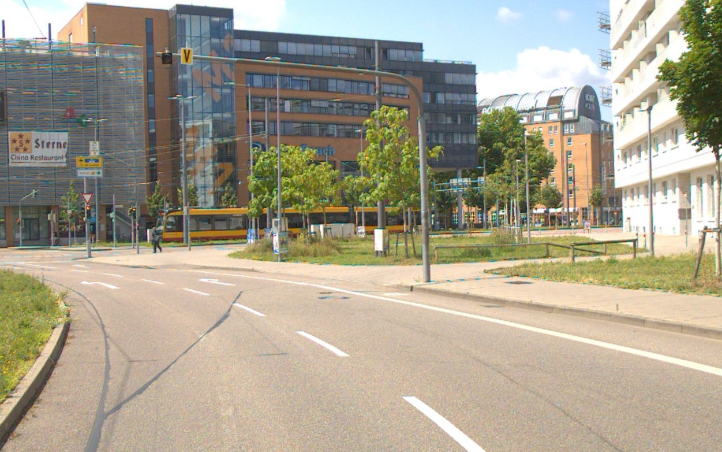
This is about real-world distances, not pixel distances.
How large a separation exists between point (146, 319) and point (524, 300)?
771cm

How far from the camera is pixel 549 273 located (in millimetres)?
26863

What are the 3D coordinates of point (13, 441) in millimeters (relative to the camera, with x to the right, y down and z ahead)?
(-2595, 1535, 6857)

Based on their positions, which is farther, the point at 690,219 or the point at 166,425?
the point at 690,219

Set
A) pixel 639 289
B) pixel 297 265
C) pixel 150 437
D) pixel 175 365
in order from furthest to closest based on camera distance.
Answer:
1. pixel 297 265
2. pixel 639 289
3. pixel 175 365
4. pixel 150 437

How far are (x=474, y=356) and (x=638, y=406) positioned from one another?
353 cm

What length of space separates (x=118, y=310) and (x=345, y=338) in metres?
7.10

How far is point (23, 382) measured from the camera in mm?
9067

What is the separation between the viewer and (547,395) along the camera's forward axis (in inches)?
347

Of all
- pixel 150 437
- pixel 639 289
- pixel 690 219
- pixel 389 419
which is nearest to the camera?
pixel 150 437

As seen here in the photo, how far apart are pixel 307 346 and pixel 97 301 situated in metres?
10.5

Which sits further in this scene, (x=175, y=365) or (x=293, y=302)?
(x=293, y=302)

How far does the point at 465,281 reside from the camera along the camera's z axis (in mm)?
24885

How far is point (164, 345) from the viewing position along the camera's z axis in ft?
42.6

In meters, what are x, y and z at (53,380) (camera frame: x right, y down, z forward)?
(-3.26, 1.56, 9.77)

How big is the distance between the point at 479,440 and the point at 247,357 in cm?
524

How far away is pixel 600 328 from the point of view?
14837mm

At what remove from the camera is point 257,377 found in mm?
10075

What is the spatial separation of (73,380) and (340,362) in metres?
3.07

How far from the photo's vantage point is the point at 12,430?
711 centimetres

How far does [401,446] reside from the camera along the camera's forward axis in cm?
666

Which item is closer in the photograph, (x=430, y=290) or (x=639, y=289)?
(x=639, y=289)

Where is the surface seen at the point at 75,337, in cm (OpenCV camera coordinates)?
(-429, 160, 1384)
